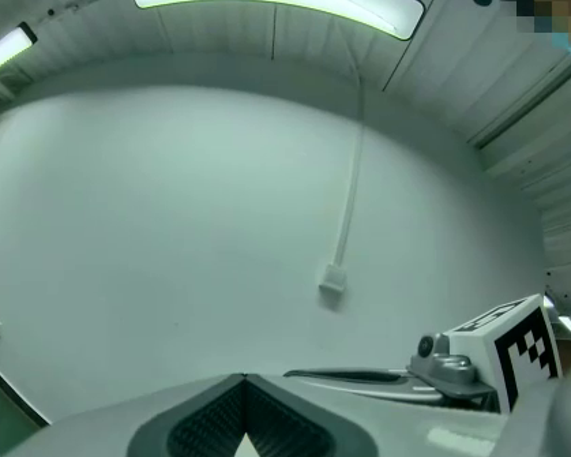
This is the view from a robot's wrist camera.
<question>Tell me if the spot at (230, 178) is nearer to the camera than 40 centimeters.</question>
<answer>No.</answer>
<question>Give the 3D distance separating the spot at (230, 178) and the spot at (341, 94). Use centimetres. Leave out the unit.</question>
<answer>80.1</answer>
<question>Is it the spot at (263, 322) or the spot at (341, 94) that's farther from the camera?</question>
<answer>spot at (341, 94)</answer>
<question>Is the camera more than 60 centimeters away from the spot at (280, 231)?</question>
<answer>Yes.</answer>
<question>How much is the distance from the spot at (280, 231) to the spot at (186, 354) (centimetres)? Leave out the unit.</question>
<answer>59.6</answer>
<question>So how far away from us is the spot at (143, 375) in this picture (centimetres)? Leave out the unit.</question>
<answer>53.8</answer>
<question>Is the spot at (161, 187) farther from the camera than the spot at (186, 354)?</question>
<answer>Yes.</answer>
